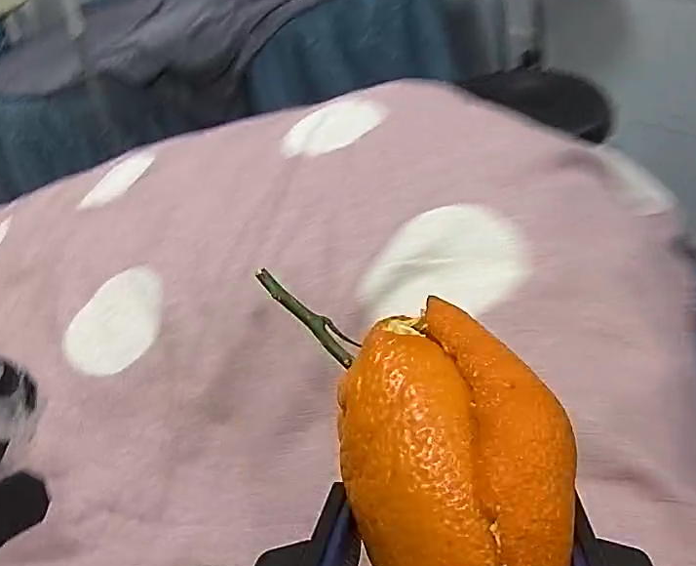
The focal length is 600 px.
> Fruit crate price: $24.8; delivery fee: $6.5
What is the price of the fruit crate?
The fruit crate costs $24.8.
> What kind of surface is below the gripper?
A pink cloth with white spots
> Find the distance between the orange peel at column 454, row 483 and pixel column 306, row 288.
About 0.204 metres.
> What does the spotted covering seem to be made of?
Fabric
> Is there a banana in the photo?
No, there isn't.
